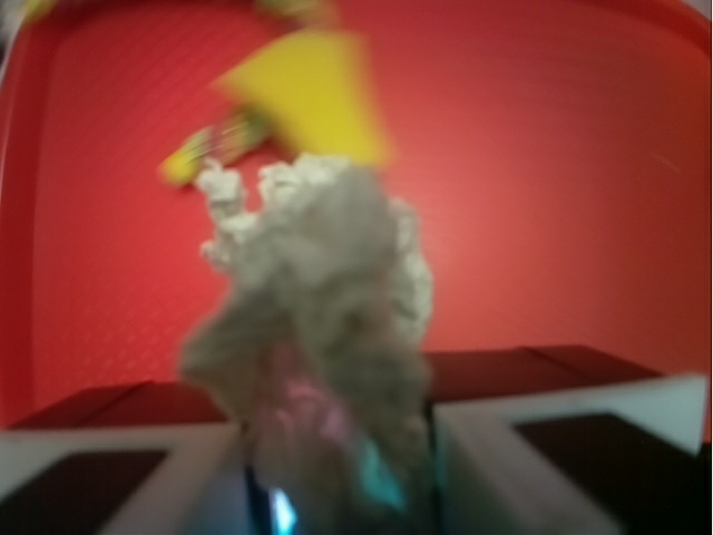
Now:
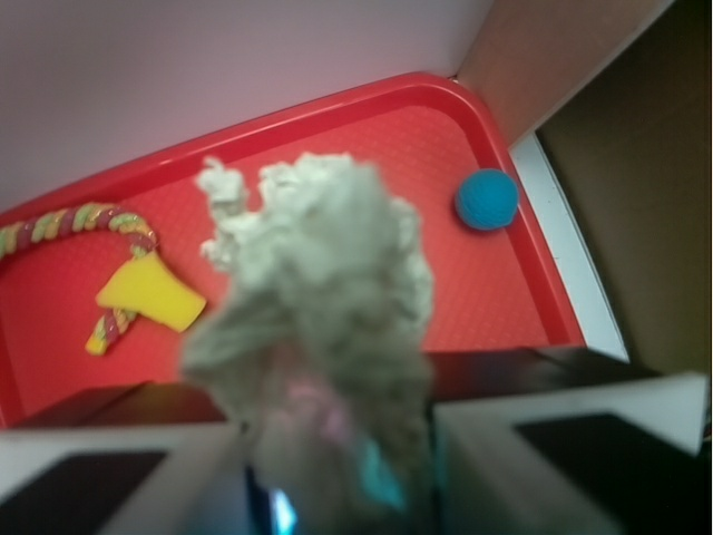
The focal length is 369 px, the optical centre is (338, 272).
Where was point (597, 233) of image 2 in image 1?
out of view
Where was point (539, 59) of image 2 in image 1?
out of view
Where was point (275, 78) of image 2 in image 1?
out of view
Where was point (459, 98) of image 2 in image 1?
out of view
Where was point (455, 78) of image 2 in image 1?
out of view
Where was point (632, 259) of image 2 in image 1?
out of view
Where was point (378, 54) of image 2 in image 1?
out of view
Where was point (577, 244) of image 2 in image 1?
out of view
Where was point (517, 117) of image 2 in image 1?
out of view
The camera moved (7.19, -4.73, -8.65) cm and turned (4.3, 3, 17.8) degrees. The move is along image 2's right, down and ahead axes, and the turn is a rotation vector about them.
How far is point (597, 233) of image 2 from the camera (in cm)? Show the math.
In image 1: out of view, so can't triangulate
Estimated depth ≈ 27.0 cm
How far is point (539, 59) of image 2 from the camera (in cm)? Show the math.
In image 1: out of view, so can't triangulate
Estimated depth ≈ 20.8 cm
